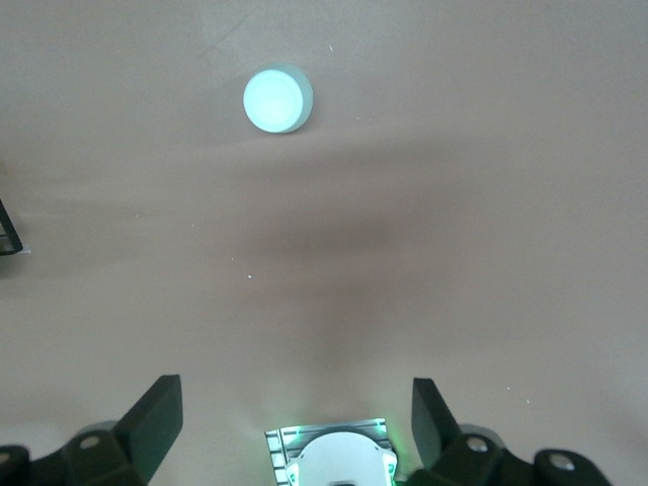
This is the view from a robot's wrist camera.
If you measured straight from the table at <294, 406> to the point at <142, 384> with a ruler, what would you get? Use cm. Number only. 23.8
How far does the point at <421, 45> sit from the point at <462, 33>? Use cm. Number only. 4.5
